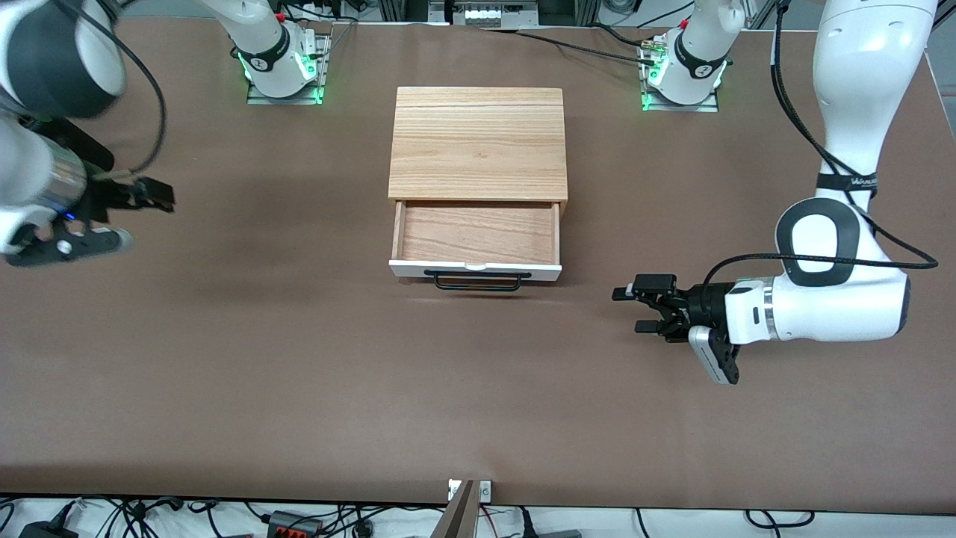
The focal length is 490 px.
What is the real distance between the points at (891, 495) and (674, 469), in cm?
42.7
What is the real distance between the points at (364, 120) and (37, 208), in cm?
81.3
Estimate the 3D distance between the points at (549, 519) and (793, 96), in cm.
120.4
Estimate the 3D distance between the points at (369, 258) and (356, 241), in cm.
5.2
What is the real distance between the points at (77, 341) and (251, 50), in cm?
75.5
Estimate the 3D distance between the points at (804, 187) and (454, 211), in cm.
86.6
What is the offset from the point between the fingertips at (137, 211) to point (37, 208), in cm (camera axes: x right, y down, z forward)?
3.9, 2.2, -20.9
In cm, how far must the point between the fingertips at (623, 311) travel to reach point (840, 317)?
29.5
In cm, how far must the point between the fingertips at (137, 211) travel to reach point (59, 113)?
29.5
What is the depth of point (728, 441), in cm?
99.7
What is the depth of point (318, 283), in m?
1.108
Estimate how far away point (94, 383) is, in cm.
103.3
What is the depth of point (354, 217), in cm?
116.3
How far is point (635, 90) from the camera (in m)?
1.279
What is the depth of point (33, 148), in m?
0.494
